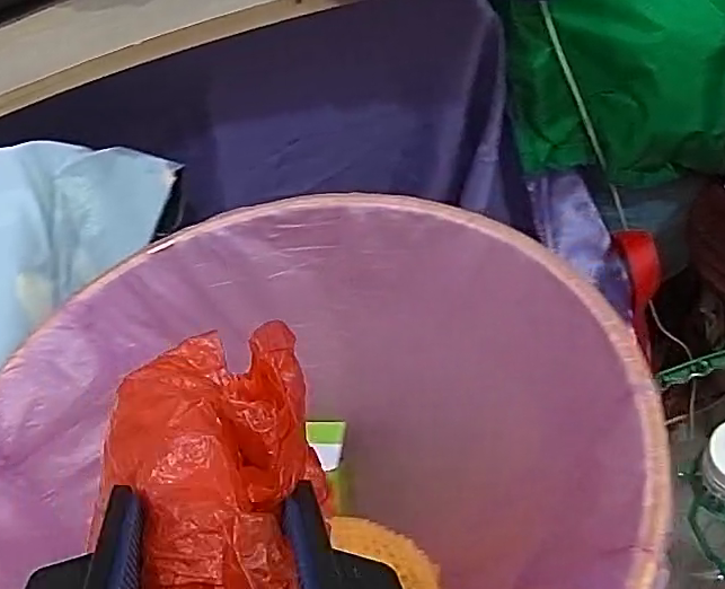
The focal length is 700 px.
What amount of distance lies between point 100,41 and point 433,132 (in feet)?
1.027

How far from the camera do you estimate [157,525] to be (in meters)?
0.106

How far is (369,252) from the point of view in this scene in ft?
0.952

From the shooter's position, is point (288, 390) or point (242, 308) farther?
point (242, 308)

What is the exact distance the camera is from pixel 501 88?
2.040 feet

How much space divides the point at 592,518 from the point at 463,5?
0.489 metres

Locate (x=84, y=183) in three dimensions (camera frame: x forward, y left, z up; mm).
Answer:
(490, 206, 86)

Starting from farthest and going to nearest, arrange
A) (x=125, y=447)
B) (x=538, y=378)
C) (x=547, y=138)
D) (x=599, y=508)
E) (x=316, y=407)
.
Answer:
(x=547, y=138) → (x=316, y=407) → (x=538, y=378) → (x=599, y=508) → (x=125, y=447)

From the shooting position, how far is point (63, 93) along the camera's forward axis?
508 mm

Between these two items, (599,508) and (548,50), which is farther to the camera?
(548,50)

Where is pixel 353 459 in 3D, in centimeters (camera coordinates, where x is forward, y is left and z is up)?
(34.0, 0.3, -8.1)

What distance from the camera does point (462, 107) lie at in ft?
2.075

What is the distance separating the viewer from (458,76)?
0.613 m

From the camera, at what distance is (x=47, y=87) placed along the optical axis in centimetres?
45.9

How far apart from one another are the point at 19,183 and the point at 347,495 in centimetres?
29.6

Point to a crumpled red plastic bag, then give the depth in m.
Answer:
(210,538), 0.103 m

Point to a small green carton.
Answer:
[328,442]

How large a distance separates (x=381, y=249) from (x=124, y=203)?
11.68 inches

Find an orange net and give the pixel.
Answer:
(407, 555)

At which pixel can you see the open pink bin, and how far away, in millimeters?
(548, 369), 244 millimeters

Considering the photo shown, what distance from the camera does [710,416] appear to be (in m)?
0.888
